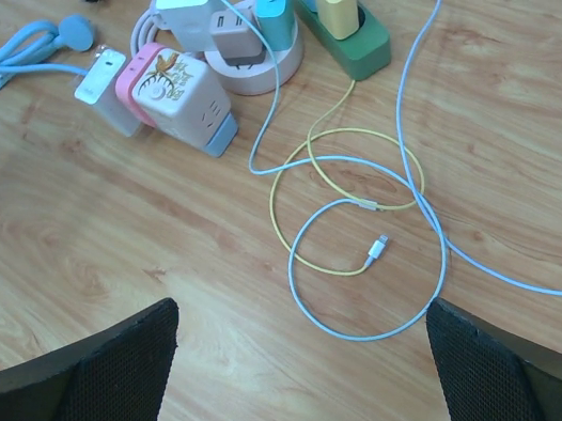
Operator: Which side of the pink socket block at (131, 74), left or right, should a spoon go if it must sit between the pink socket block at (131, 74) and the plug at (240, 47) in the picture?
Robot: Right
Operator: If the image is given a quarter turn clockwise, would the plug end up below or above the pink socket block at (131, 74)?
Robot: Below
